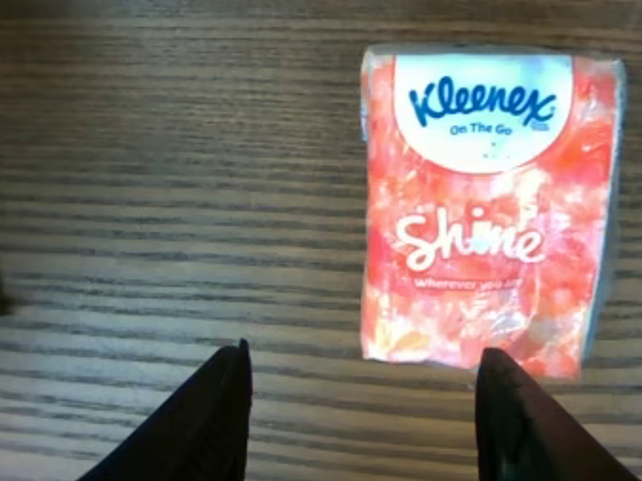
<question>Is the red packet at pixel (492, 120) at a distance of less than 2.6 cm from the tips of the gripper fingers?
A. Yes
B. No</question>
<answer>B</answer>
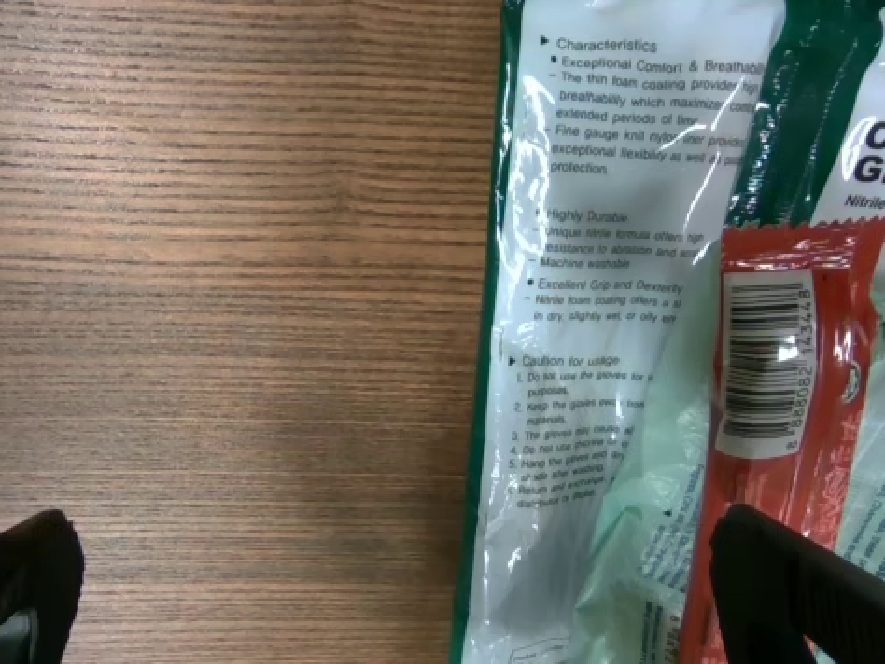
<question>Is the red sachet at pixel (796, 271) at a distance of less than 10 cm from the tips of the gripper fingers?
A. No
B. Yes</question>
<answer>B</answer>
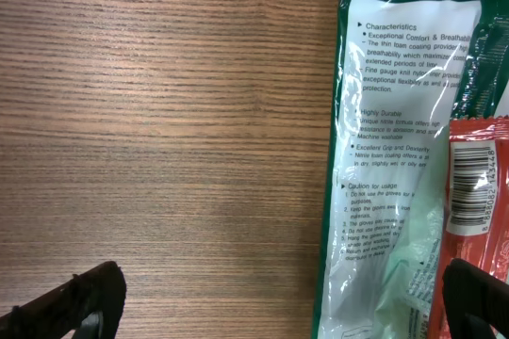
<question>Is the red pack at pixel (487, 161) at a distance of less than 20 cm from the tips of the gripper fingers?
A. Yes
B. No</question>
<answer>A</answer>
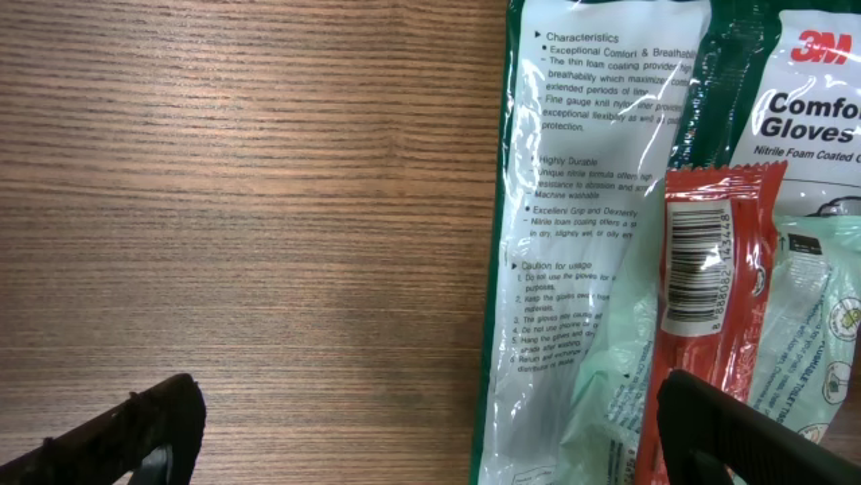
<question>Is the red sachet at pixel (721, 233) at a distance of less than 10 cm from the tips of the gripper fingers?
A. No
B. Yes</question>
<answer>B</answer>
